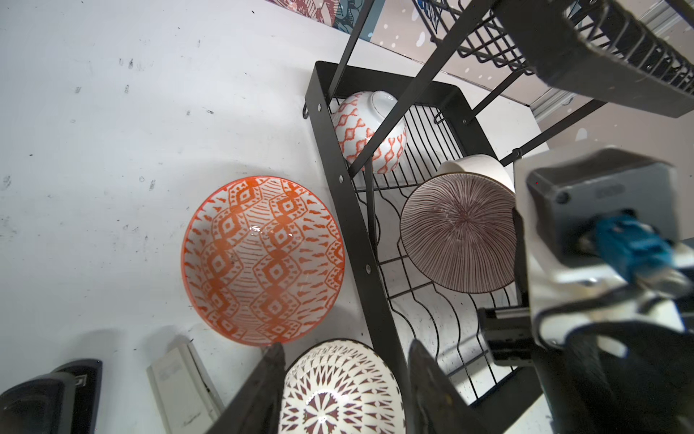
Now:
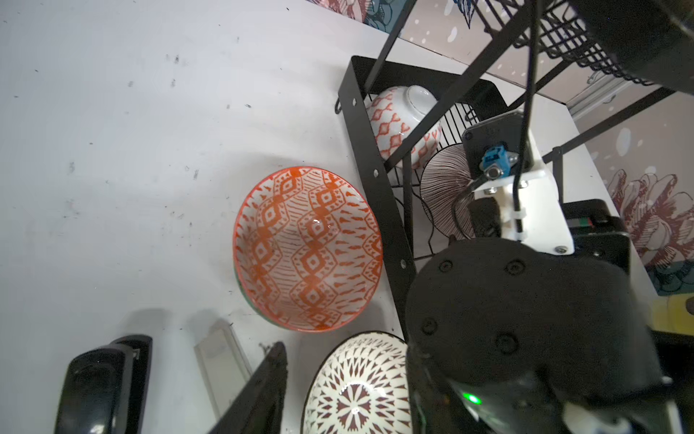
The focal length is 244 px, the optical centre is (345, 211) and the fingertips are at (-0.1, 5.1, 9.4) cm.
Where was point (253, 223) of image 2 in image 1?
[209, 236]
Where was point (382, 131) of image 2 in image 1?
[348, 136]
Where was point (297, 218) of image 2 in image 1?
[259, 227]
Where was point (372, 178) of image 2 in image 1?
[338, 184]
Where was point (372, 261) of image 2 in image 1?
[335, 269]
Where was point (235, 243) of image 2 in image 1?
[184, 259]
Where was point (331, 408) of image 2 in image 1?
[297, 419]
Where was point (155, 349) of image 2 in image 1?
[105, 373]
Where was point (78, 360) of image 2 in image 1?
[9, 394]
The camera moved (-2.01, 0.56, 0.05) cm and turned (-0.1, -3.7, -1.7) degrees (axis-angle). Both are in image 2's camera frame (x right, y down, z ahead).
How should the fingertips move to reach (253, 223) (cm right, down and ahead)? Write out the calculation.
Same point in image 1: (209, 236)
Lens distortion: small
Corrected for the turn = (209, 236) rotated by (0.1, 3.7, 1.7) degrees = (228, 231)
Shift in x = 228 − 253 = -25 px
Pixels from centre = 228 − 345 = -117 px
Depth = (focal length × move right − pixels from centre × move ahead) ÷ shift = (244 × (-2.01) − (-117) × 0.05) ÷ (-25) = (-490.44 − (-5.85)) ÷ (-25) = -484.59 ÷ (-25) = 19.4 cm
Right of the camera = (x − centre x) × depth ÷ focal length = (253 − 345) × 19.4 ÷ 244 = -7.3 cm
Down from the camera = (y − centre y) × depth ÷ focal length = (223 − 211) × 19.4 ÷ 244 = 1.0 cm
From the fingertips = (right, down, depth) − fingertips = (-7.3, 1.0, 19.4) − (-0.1, 5.1, 9.4) = (-7.2, -4.1, 10.0) cm
Between the fingers? no
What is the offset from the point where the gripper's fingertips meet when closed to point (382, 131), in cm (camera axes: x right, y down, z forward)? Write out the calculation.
Same point in image 1: (348, 136)
Lens distortion: small
Corrected for the turn = (348, 136) rotated by (0.1, 3.7, 1.7) degrees = (366, 136)
Shift in x = 366 − 382 = -16 px
Pixels from centre = 366 − 345 = 21 px
Depth = (focal length × move right − pixels from centre × move ahead) ÷ shift = (244 × (-2.01) − 21 × 0.05) ÷ (-16) = (-490.44 − 1.05) ÷ (-16) = -491.49 ÷ (-16) = 30.7 cm
Right of the camera ≈ 4.7 cm
Down from the camera ≈ -9.4 cm
From the fingertips = (right, down, depth) − fingertips = (4.7, -9.4, 30.7) − (-0.1, 5.1, 9.4) = (4.8, -14.5, 21.3) cm
Between the fingers? no
